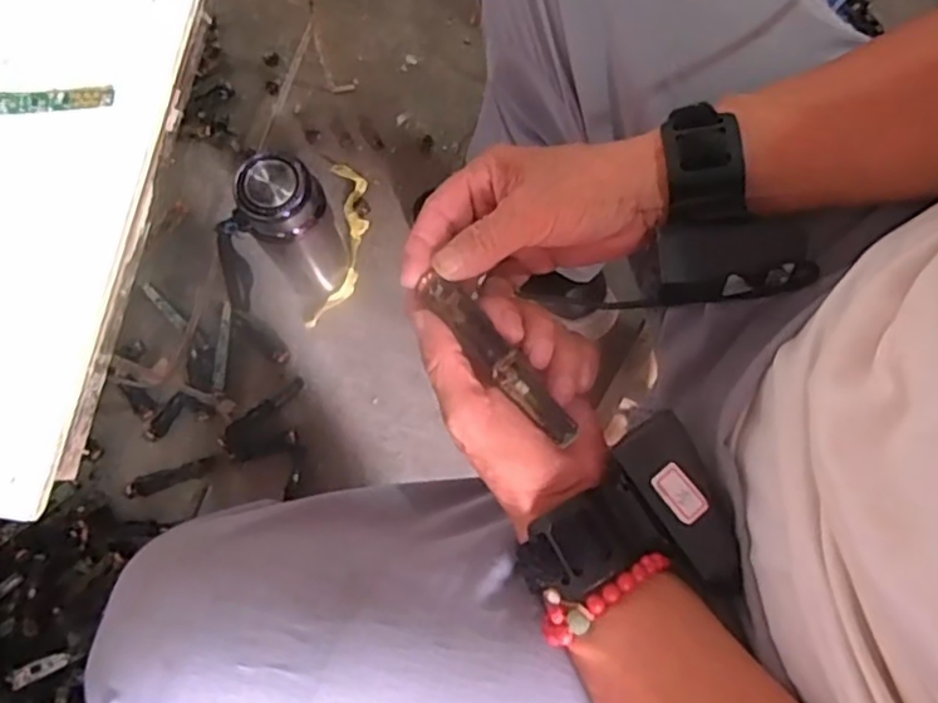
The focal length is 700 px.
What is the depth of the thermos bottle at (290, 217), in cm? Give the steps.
Edges: (238, 169), (346, 273)
Actual size: about 15.2 cm
Size in the image = sqrt((346 - 238)^2 + (273 - 169)^2) = 150 px
Distance from the camera = focal length * actual size / size in the image = 700 * 15.2 / 150 = 70.9 cm
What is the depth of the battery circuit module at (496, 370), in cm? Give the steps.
Edges: (431, 273), (565, 446)
Actual size: about 10.6 cm
Size in the image = sqrt((565 - 431)^2 + (446 - 273)^2) = 219 px
Distance from the camera = focal length * actual size / size in the image = 700 * 10.6 / 219 = 33.9 cm
